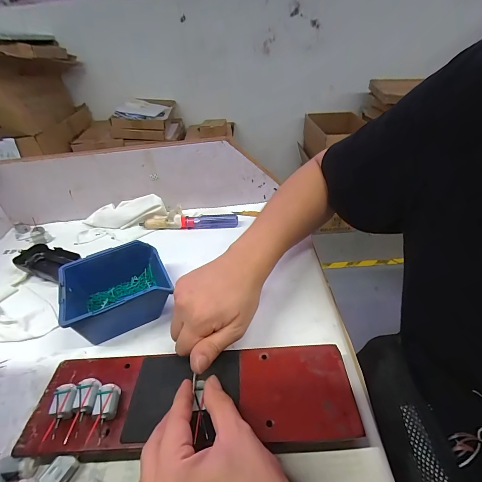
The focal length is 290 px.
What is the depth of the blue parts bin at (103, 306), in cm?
37.6
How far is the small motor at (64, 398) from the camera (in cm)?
26.3
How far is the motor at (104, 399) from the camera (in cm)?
26.0
